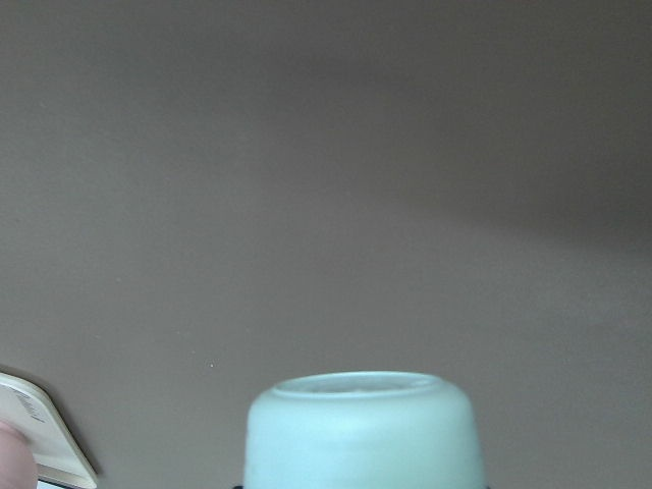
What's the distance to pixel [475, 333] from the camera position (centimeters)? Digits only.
29.2

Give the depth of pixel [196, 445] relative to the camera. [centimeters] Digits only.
52.0

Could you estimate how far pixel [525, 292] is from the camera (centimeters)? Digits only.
26.1

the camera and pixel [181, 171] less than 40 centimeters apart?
yes

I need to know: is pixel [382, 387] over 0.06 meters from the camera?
yes

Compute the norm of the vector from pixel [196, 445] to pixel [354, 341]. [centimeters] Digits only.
29.6

